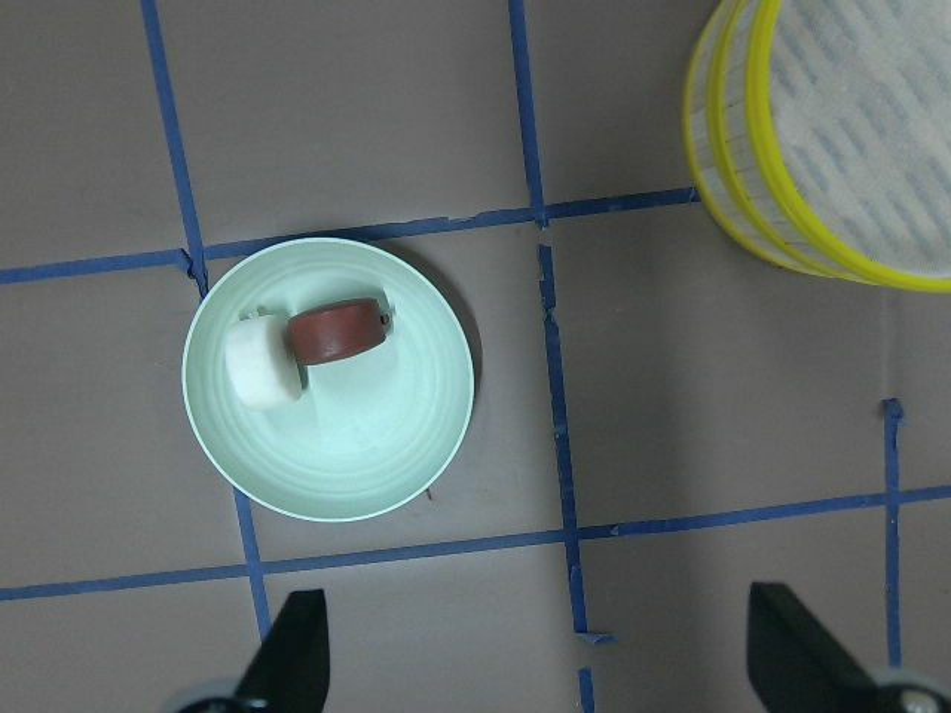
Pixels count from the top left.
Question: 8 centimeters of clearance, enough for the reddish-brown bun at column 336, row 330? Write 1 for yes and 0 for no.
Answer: 1

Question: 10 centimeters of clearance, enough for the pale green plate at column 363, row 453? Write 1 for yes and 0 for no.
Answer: 0

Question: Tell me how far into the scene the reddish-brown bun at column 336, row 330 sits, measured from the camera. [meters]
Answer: 0.448

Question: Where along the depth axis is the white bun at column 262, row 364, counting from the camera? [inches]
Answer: 17.9

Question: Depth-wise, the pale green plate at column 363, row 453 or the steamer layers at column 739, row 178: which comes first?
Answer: steamer layers

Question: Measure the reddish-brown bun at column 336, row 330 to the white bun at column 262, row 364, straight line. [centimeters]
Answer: 5.5

